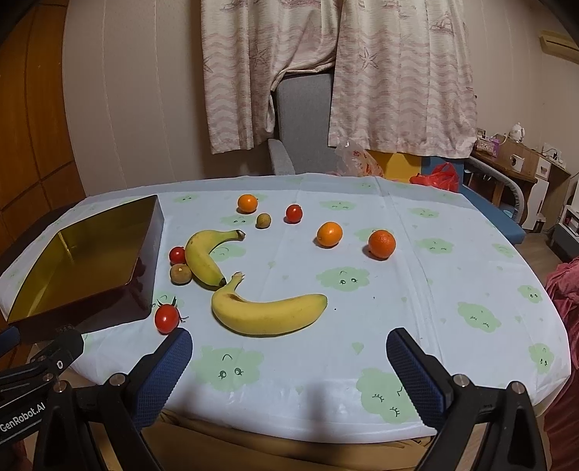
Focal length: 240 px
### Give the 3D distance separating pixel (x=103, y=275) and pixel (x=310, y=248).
About 339 millimetres apart.

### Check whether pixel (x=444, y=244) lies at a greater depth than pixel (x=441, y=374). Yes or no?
yes

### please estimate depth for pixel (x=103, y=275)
Pixel (x=103, y=275) sits about 294 millimetres away.

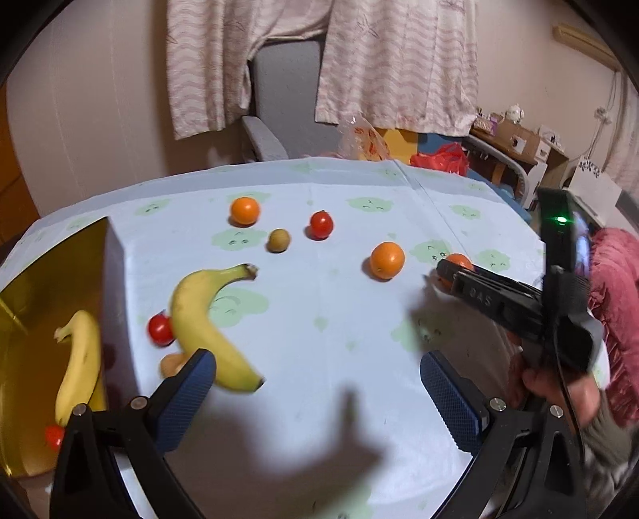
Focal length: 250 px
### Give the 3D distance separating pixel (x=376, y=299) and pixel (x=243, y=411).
About 152 millimetres apart.

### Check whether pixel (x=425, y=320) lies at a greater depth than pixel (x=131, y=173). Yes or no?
no

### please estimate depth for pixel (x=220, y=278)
Pixel (x=220, y=278) sits about 218 millimetres away.

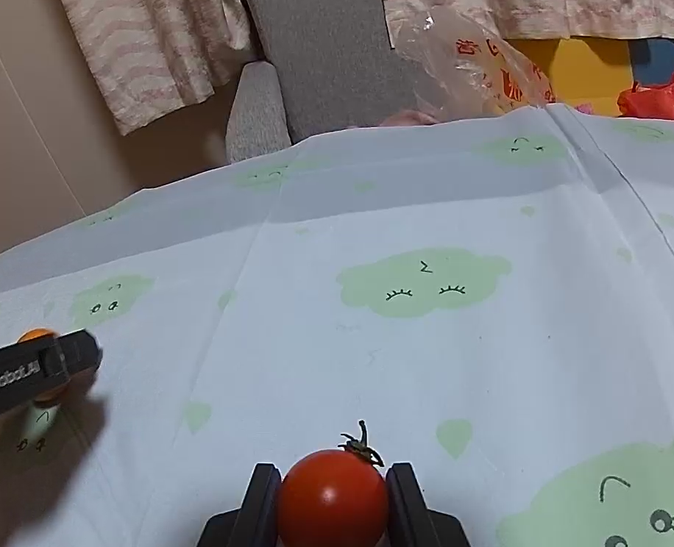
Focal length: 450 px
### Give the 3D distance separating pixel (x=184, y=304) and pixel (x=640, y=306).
About 205 millimetres apart.

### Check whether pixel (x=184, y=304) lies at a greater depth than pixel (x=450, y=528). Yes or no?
yes

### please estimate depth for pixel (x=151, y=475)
Pixel (x=151, y=475) sits about 140 millimetres away.

